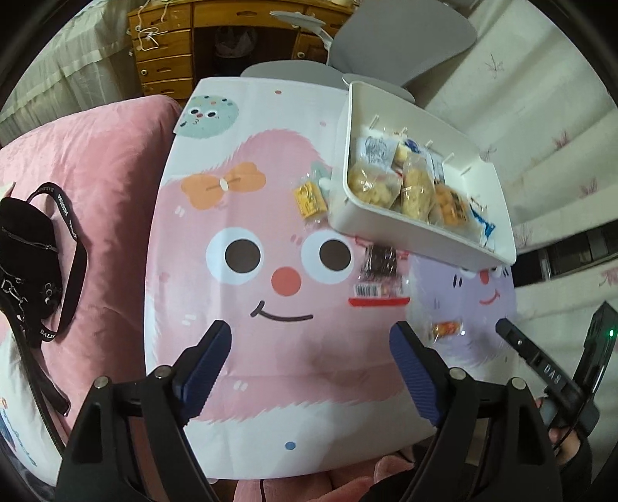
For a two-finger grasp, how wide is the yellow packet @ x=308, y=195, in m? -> 0.032
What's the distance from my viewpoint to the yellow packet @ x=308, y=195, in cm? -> 28.4
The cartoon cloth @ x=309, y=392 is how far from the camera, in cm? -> 24.4
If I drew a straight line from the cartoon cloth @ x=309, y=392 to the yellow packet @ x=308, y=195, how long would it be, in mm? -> 234
